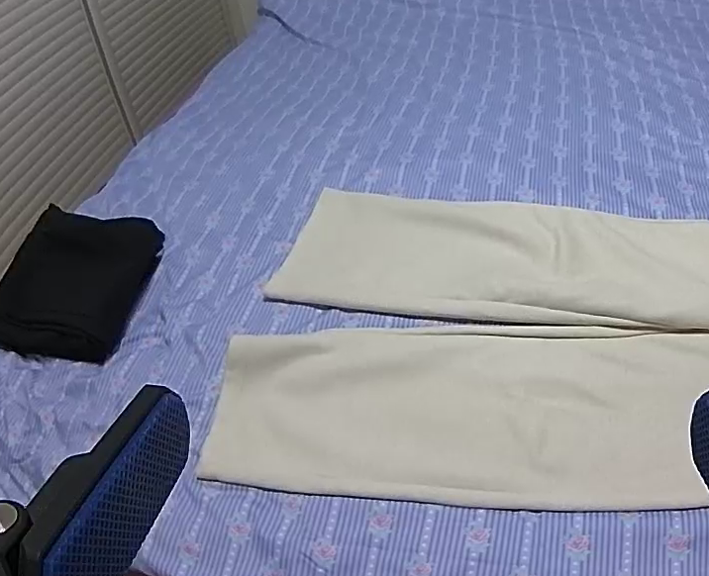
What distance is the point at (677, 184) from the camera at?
Approx. 33.1 inches.

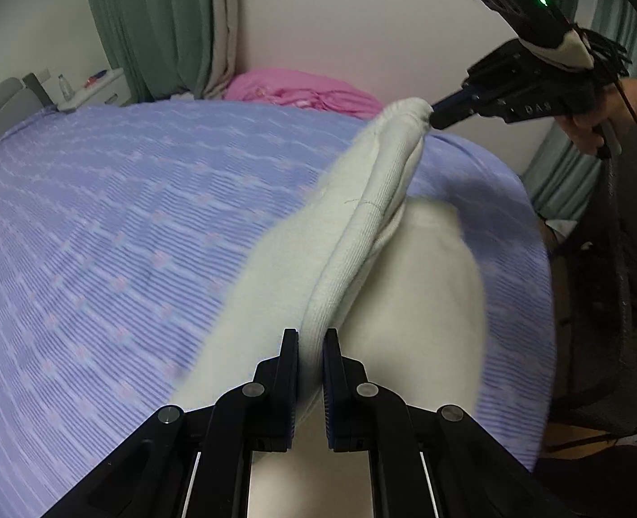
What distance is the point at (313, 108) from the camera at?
Approx. 40.6 inches.

